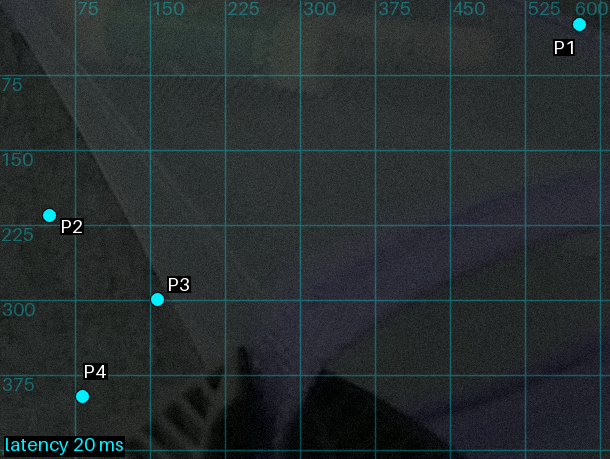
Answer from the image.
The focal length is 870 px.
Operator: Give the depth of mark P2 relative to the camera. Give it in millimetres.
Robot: Its depth is about 277 mm.
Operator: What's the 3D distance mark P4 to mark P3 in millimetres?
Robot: Estimated: 37 mm.
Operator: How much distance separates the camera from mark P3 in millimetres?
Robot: It's about 279 mm away.
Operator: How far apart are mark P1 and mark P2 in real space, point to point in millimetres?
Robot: About 199 mm.
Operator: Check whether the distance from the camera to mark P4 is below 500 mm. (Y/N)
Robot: Y
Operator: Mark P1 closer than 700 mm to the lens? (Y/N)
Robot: Y
